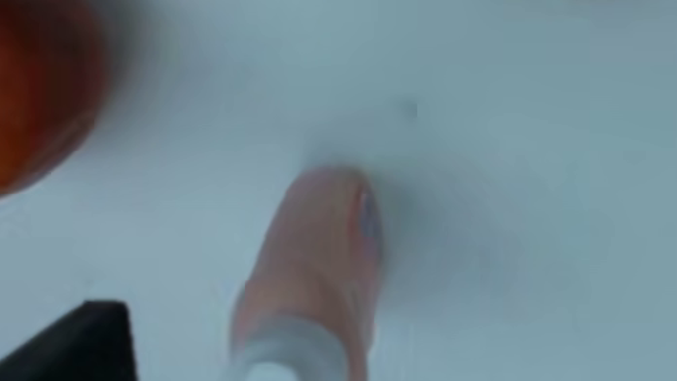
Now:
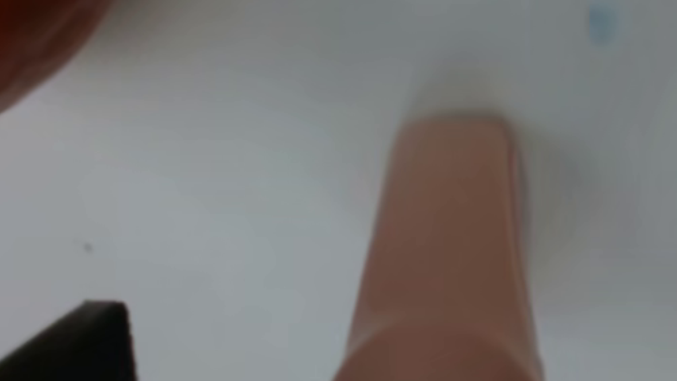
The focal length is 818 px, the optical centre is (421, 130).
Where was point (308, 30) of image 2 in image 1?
[202, 141]
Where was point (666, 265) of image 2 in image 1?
[457, 277]
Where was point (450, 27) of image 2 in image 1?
[294, 131]
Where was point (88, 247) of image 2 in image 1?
[60, 304]
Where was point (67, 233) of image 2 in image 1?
[45, 295]
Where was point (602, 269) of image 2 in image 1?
[415, 285]
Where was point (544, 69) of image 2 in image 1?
[357, 153]
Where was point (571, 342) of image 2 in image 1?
[402, 340]
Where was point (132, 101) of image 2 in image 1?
[87, 198]
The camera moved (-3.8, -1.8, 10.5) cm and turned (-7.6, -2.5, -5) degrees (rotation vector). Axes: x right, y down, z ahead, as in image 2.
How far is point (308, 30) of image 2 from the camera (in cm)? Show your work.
Same point in image 1: (202, 141)
Lens distortion: small
Corrected for the turn = (202, 141) rotated by (7.6, 2.5, 5) degrees = (243, 15)
Parallax in x = 243 - 308 = -65 px
Pixels from centre = 243 - 421 = -178 px
Depth = (focal length * move right - pixels from centre * move ahead) / parallax = (818 * (-3.8) - (-178) * 10.5) / (-65) = (-3108.4 - (-1869)) / (-65) = -1239.4 / (-65) = 19.1 cm
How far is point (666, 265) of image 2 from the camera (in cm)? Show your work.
Same point in image 1: (457, 277)
Lens distortion: small
Corrected for the turn = (457, 277) rotated by (7.6, 2.5, 5) degrees = (484, 171)
Parallax in x = 484 - 666 = -182 px
Pixels from centre = 484 - 421 = 63 px
Depth = (focal length * move right - pixels from centre * move ahead) / parallax = (818 * (-3.8) - 63 * 10.5) / (-182) = (-3108.4 - 661.5) / (-182) = -3769.9 / (-182) = 20.7 cm
